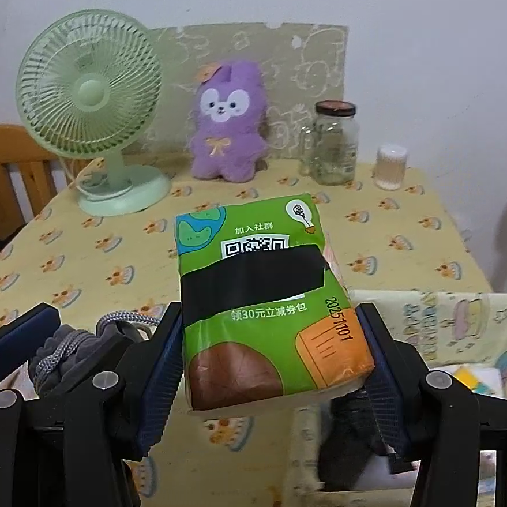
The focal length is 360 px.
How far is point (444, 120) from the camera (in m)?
0.653
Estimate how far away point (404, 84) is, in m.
0.627
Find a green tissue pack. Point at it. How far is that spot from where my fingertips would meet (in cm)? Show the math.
Where the fingertips would meet: at (273, 319), depth ≈ 12.9 cm
Green tissue pack: at (267, 301), depth ≈ 10.2 cm
Forward = object depth - fingertip depth = 10.2 - 12.9 = -2.7 cm
Right of the fingertips ≈ -0.2 cm
Down from the fingertips ≈ -1.3 cm
Straight-line distance = √(forward² + right² + down²) = √((-2.7)² + (-0.2)² + (-1.3)²) = 3.0 cm
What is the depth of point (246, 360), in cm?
9.1
